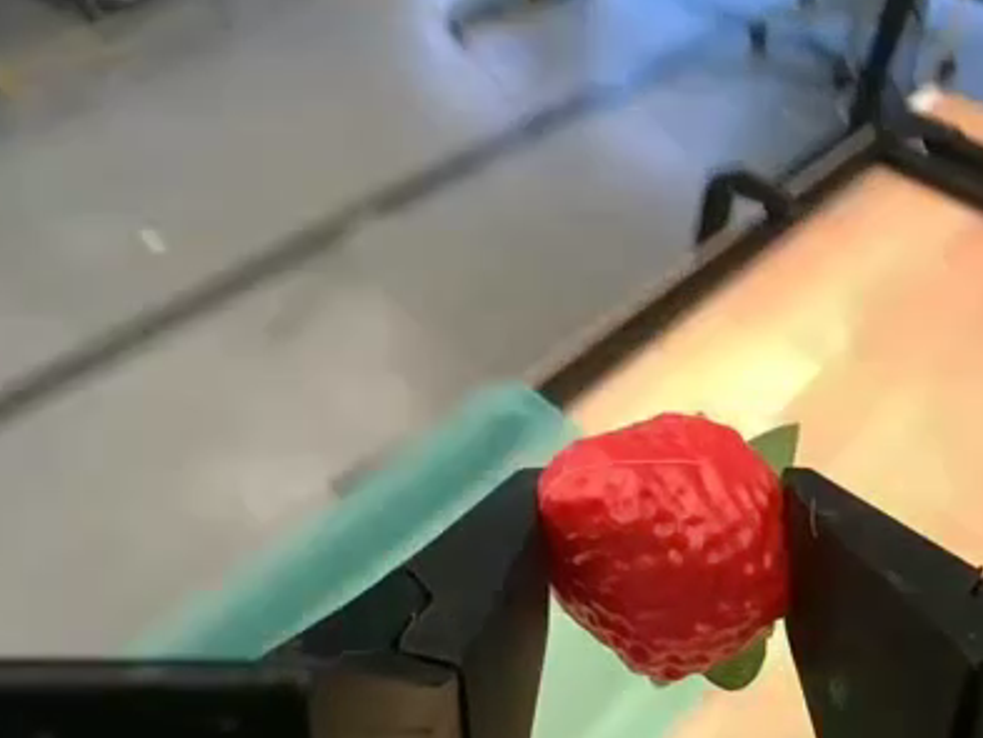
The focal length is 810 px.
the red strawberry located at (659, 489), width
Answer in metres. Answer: 0.027 metres
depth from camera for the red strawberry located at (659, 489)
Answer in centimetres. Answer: 9.1 centimetres
